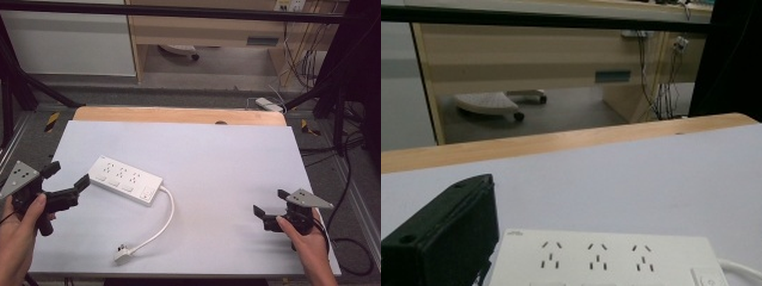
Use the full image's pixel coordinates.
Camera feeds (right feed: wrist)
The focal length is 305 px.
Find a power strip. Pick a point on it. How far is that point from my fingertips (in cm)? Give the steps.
Where the fingertips would meet: at (624, 188), depth ~ 11.4 cm
Power strip: at (609, 275), depth ~ 27.3 cm
Forward = object depth - fingertip depth = 27.3 - 11.4 = 15.9 cm
Right of the fingertips ~ 0.1 cm
Down from the fingertips ~ 8.9 cm
Total distance = sqrt(forward**2 + right**2 + down**2) = sqrt(15.9**2 + 0.1**2 + 8.9**2) = 18.2 cm
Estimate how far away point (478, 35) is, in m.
1.27
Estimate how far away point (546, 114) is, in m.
1.98
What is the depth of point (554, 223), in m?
0.35
